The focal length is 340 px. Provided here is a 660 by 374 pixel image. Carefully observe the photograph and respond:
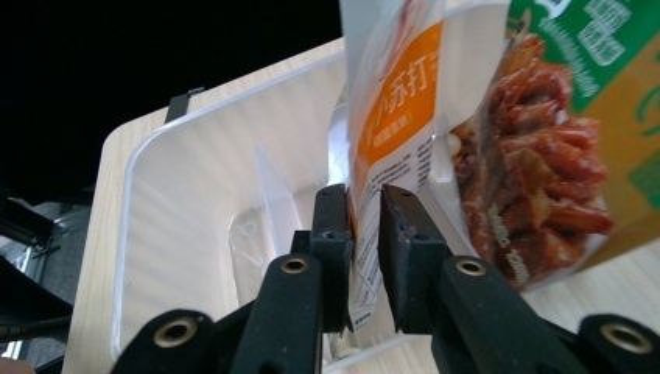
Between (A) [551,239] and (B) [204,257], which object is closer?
(A) [551,239]

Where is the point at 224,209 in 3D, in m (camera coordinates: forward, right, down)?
(0.252, -0.078, 0.017)

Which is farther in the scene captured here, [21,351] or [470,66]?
[21,351]

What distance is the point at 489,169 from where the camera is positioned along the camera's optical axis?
0.18 meters

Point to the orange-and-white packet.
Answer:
[393, 109]

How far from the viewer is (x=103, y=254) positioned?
10.84 inches

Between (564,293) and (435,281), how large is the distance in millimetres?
160

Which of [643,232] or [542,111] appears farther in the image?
[542,111]

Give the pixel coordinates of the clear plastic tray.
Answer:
[178,131]

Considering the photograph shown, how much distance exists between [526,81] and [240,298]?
20.9 centimetres

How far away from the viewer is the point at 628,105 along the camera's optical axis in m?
0.11

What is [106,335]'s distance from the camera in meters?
0.23

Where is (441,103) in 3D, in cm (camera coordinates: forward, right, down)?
(24.4, 8.1, -6.0)

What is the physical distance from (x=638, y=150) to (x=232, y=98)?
0.18 metres

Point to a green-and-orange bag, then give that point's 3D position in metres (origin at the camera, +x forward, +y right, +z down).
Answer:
(578, 117), at (0.124, 0.092, -0.026)

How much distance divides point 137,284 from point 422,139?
141 mm

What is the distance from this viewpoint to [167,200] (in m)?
0.20

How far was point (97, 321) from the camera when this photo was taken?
24.2 centimetres

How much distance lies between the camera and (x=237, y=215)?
0.851 ft

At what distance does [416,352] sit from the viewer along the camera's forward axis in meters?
0.18
